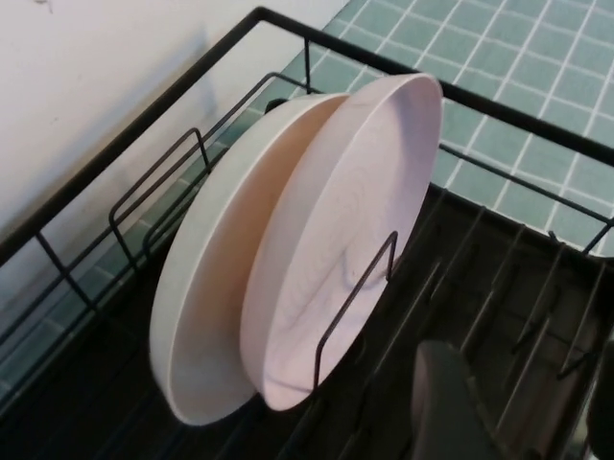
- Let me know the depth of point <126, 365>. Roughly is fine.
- 16 inches.
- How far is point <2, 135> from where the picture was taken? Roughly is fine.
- 11 inches.
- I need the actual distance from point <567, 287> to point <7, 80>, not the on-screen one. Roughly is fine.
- 15 inches.
